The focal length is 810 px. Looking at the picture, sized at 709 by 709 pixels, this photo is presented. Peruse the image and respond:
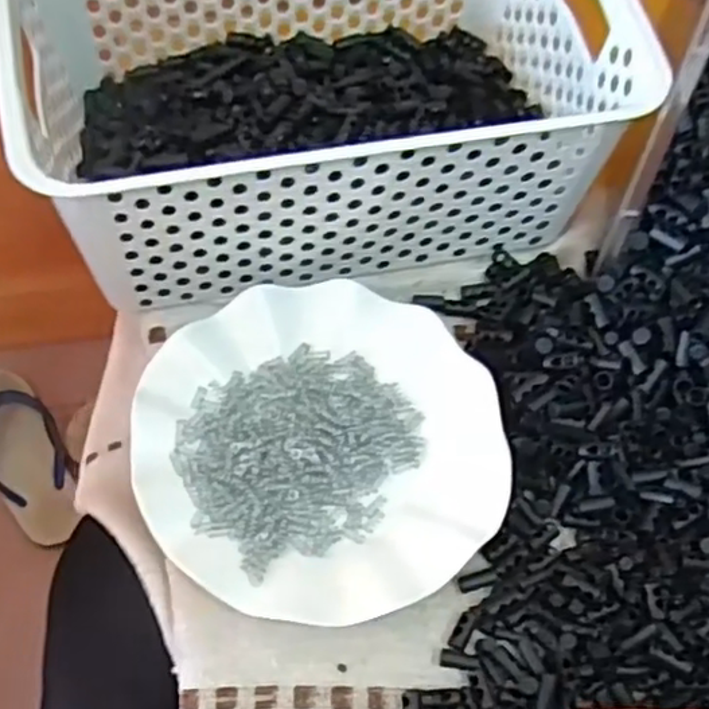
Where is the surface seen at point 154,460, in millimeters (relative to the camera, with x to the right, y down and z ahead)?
(-100, 53, 396)

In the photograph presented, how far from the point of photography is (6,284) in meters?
1.095

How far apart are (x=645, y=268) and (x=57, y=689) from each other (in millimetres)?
377

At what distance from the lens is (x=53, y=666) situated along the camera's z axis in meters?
0.409

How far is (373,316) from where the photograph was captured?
45.4 centimetres

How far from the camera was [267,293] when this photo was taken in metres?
0.451

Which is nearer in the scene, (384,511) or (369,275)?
(384,511)

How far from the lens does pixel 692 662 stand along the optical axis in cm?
36.4

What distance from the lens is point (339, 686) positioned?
0.363 metres

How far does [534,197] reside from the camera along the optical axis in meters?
0.454

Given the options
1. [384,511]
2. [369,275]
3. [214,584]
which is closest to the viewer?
[214,584]

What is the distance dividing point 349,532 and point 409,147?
184mm

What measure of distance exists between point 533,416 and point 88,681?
0.885ft

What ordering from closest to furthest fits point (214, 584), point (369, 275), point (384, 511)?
point (214, 584) < point (384, 511) < point (369, 275)

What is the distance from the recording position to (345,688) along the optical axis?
1.190 ft

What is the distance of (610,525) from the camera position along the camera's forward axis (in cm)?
40.6

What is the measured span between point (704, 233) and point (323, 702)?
0.965 ft

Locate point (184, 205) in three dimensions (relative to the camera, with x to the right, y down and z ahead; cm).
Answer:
(-7.9, -6.7, 39.0)

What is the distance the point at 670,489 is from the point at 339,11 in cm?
35.2

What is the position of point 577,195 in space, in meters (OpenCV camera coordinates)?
(0.120, -0.083, 0.467)

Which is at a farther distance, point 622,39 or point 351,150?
point 622,39

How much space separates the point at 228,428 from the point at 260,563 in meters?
0.075

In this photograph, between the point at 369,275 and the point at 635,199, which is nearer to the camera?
the point at 635,199
